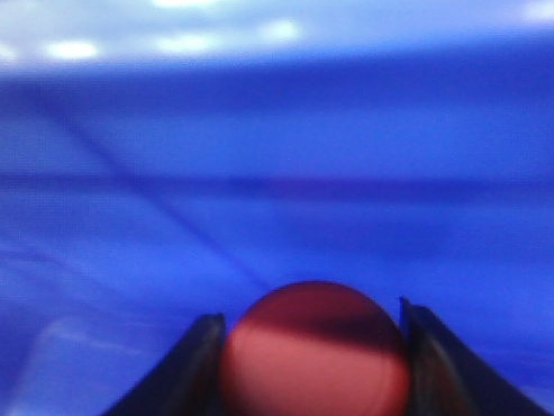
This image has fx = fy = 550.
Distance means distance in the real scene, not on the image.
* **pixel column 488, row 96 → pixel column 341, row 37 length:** 2.1 centimetres
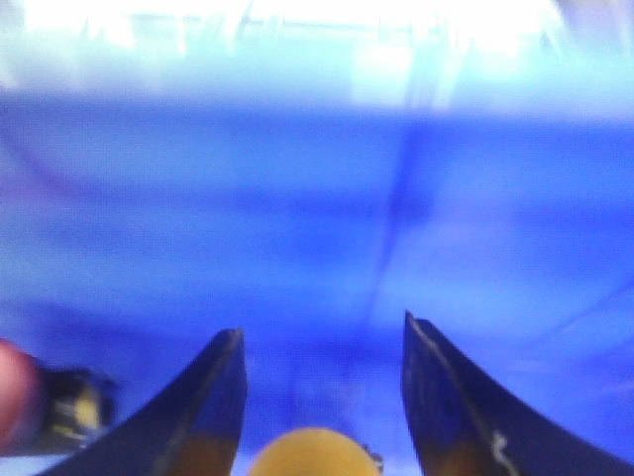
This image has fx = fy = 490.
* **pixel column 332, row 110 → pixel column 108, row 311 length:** 14.6 centimetres
